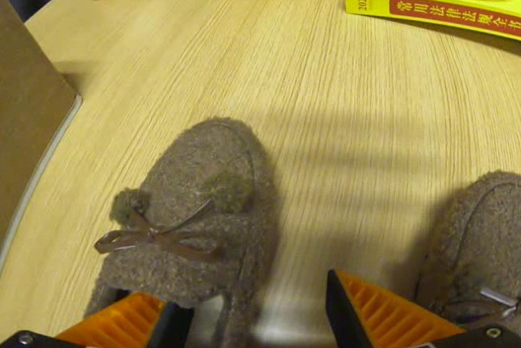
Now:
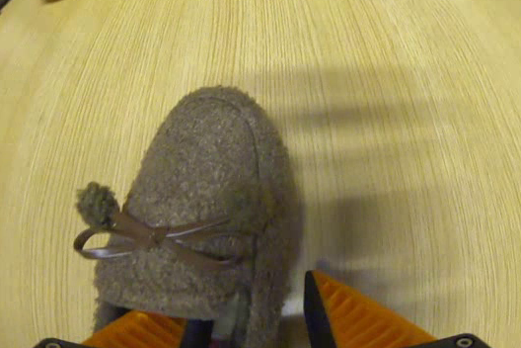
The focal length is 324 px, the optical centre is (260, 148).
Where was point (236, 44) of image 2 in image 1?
[468, 118]
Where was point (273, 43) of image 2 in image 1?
[496, 126]
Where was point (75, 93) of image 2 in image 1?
[282, 116]
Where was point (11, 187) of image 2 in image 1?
hidden
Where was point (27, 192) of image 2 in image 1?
hidden
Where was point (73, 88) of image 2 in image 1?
[278, 109]
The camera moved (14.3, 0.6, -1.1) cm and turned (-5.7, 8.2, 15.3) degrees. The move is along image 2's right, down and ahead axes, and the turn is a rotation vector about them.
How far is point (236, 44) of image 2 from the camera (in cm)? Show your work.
Same point in image 1: (468, 118)
Lens distortion: too large to triangulate
Depth: about 26.0 cm
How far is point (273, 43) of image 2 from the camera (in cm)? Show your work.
Same point in image 1: (496, 126)
Lens distortion: too large to triangulate
Depth: about 25.5 cm
